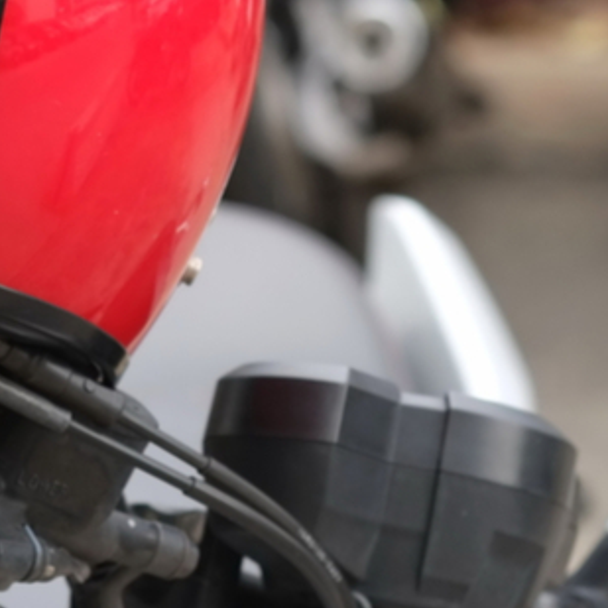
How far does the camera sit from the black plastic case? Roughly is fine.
I'd say 1.07 metres.

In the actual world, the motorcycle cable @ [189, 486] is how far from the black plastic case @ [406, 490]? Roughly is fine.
Looks like 0.11 metres.

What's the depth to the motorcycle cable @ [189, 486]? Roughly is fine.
It's about 1.01 metres away.

